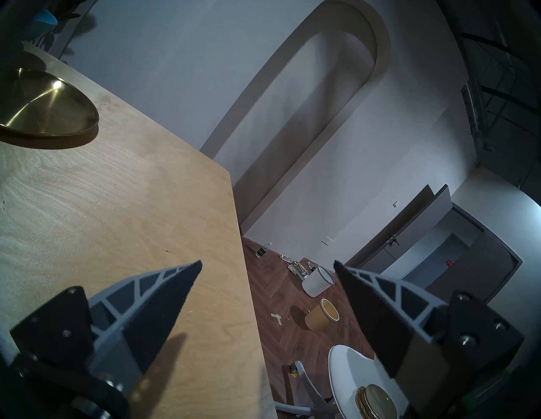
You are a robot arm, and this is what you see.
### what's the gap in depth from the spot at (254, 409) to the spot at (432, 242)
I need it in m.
4.35

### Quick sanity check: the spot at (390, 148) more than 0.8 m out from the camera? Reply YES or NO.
YES

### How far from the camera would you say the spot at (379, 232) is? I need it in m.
3.05

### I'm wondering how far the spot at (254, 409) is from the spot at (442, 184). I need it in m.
3.95

